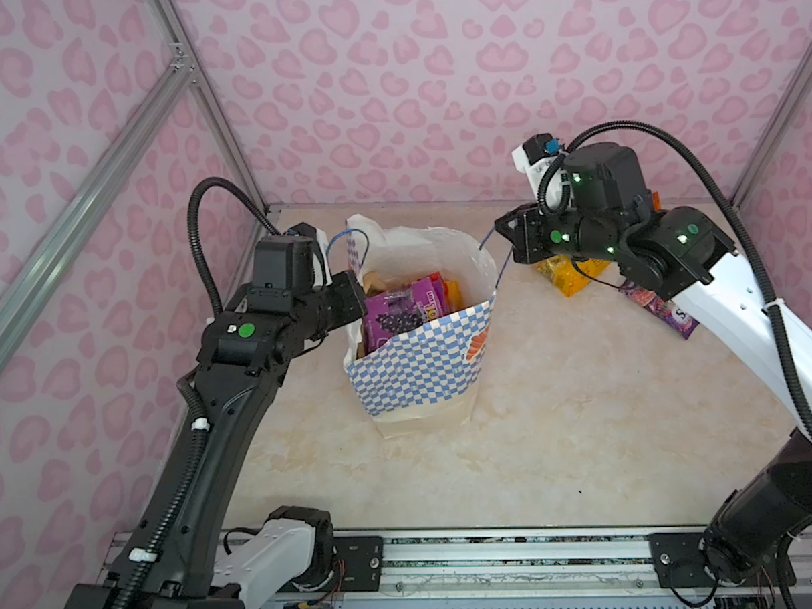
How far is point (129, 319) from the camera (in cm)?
82.0
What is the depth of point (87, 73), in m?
0.73
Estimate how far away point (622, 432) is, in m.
0.88
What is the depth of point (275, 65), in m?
0.98
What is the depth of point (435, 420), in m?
0.81
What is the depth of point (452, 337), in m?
0.71
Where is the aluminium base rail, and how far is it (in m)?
(426, 567), 0.761 m
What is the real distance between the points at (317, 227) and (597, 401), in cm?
58.5
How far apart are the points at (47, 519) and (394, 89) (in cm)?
87.4
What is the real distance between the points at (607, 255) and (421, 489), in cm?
53.8
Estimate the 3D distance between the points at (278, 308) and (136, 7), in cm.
64.7
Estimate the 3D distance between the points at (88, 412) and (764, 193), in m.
1.38
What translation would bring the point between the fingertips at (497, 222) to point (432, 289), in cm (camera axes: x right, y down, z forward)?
-9.9, 10.0, 11.5
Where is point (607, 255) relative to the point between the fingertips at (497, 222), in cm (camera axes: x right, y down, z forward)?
10.8, 4.1, -15.3
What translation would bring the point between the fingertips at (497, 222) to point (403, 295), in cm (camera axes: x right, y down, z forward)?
-14.7, 11.2, 14.2
